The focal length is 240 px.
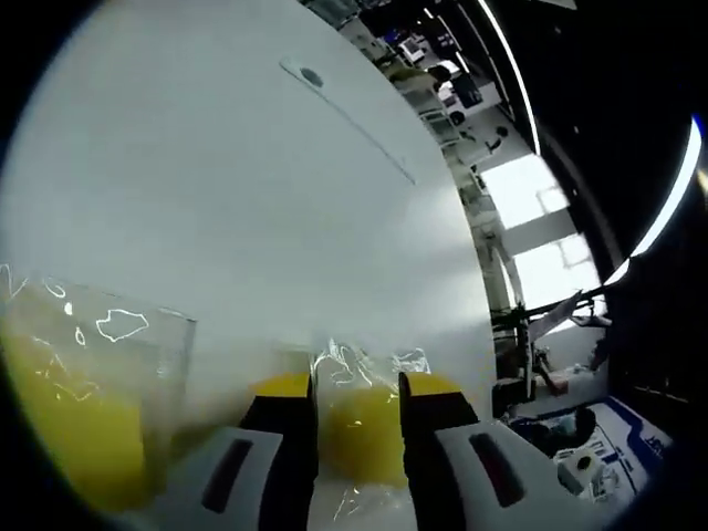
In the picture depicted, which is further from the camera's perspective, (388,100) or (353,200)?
(388,100)

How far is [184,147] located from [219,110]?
4.9cm

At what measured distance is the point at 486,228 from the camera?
4.41m

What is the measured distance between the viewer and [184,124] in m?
0.10

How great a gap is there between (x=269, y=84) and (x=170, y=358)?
23.9cm

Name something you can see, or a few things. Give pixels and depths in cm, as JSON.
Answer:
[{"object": "white table", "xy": [221, 199], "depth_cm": 11.2}]

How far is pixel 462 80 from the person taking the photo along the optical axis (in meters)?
2.29

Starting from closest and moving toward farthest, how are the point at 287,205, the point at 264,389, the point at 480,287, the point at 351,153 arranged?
the point at 264,389
the point at 287,205
the point at 351,153
the point at 480,287

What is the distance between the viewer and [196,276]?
9.2 centimetres

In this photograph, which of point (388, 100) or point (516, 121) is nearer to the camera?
point (388, 100)

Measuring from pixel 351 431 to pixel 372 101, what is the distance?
51.9 cm

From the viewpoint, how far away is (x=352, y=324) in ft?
0.54

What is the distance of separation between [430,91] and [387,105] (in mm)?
1870

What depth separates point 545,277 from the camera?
3.53 metres

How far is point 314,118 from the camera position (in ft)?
0.69

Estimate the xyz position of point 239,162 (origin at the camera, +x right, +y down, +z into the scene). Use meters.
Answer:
(-0.077, -0.067, 0.127)

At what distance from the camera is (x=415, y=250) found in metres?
0.29

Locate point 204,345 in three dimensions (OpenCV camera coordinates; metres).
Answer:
(-0.070, 0.036, 0.085)
